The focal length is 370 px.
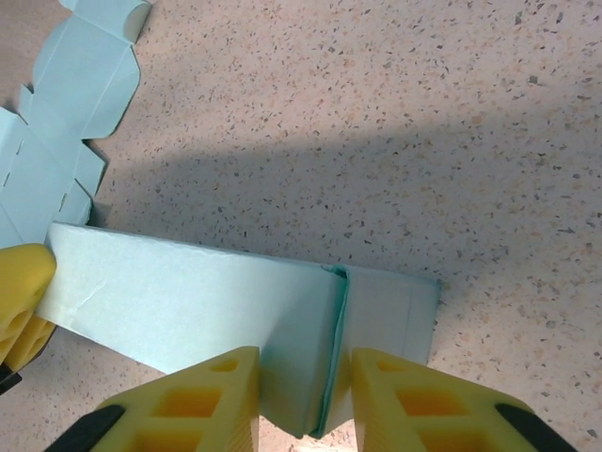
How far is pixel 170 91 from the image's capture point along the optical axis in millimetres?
299

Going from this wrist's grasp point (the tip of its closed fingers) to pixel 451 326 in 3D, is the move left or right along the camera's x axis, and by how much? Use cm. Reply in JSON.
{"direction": "right", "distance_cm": 6.6}

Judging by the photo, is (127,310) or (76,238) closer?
(127,310)

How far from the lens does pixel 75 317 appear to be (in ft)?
0.471

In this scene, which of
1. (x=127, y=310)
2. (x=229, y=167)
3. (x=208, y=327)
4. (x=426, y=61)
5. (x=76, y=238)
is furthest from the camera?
(x=229, y=167)

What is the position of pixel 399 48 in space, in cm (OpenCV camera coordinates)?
(5.2, -9.8, 19.8)

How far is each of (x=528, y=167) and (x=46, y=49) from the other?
0.518 metres

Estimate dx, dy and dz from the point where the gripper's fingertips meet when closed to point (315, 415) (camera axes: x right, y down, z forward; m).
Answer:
(0.002, 0.009, -0.008)

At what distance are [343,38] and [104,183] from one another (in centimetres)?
24.5

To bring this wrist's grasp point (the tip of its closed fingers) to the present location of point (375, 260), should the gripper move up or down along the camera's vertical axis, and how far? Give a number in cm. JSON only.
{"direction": "up", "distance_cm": 1.9}

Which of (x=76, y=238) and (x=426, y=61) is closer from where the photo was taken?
(x=76, y=238)

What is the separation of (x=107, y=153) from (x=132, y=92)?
0.194ft

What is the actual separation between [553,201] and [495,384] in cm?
8.0

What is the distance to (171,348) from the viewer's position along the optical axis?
0.113 metres

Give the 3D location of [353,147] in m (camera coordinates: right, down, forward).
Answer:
(0.028, -0.046, 0.205)

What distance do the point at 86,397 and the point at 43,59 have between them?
0.382 metres

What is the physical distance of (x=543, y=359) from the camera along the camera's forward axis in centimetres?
14.6

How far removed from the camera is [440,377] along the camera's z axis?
0.073 m

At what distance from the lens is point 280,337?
9.0cm

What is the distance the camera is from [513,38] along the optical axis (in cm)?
16.9

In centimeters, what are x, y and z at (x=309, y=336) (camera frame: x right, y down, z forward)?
(0.2, 2.5, 8.6)

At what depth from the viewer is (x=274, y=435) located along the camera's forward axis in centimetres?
20.6

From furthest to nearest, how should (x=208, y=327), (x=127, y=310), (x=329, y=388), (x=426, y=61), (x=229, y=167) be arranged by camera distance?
(x=229, y=167), (x=426, y=61), (x=127, y=310), (x=208, y=327), (x=329, y=388)

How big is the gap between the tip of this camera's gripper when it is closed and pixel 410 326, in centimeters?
5.5

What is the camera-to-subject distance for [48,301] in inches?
6.18

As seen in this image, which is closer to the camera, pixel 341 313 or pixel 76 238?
pixel 341 313
